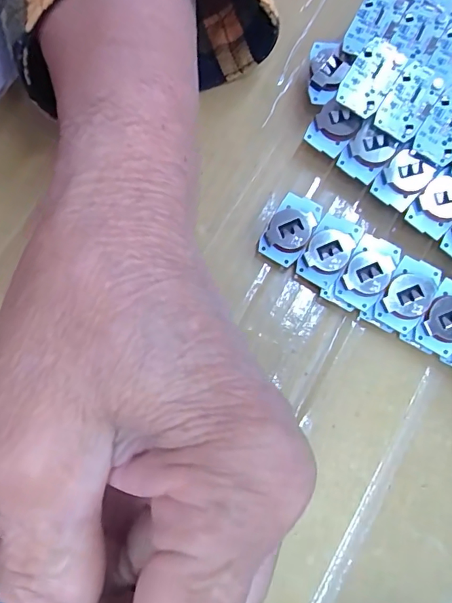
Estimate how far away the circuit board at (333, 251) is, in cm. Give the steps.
Opposite edges: (346, 220), (310, 283)
Real span ~ 3.0 cm
Span in the image = sqrt((346 - 310)**2 + (283 - 220)**2) = 73 px
Focal length ~ 460 px
Distance from the camera = focal length * real span / span in the image = 460 * 3.0 / 73 = 18.9 cm
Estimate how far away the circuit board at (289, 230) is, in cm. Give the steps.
Opposite edges: (307, 198), (272, 261)
Real span ~ 3.0 cm
Span in the image = sqrt((307 - 272)**2 + (261 - 198)**2) = 72 px
Distance from the camera = focal length * real span / span in the image = 460 * 3.0 / 72 = 19.2 cm
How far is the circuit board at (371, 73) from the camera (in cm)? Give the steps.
Opposite edges: (392, 45), (350, 110)
Real span ~ 3.1 cm
Span in the image = sqrt((392 - 350)**2 + (110 - 45)**2) = 77 px
Distance from the camera = focal length * real span / span in the image = 460 * 3.1 / 77 = 18.5 cm
